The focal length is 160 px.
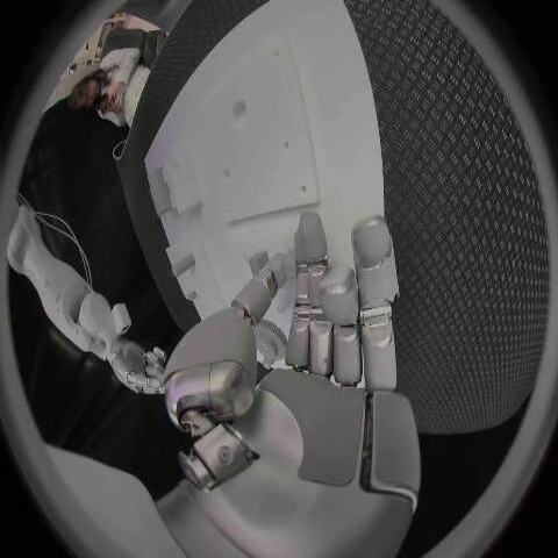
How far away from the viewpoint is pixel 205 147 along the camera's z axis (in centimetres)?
14.2

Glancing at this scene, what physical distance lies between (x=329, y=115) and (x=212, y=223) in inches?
6.58

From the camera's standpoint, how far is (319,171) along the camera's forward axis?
10.8 centimetres

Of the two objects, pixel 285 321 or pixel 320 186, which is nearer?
pixel 320 186

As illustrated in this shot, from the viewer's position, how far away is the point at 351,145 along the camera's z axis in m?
0.089

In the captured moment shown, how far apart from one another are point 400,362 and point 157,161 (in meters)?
0.446

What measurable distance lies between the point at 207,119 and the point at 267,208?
11.2cm

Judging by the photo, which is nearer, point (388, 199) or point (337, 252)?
point (388, 199)

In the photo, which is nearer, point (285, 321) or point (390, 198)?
point (390, 198)

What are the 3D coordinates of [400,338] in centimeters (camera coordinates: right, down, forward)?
(12.8, 5.3, 13.3)

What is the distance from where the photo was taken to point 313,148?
10.2 centimetres

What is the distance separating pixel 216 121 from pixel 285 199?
103mm

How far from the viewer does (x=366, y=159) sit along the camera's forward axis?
89mm

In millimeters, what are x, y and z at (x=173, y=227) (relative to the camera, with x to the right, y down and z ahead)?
(-204, -76, 250)

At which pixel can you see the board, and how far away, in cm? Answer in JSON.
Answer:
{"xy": [267, 129], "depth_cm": 10.5}

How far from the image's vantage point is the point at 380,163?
85 millimetres

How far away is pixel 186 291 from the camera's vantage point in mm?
301

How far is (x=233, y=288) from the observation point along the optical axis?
8.98 inches
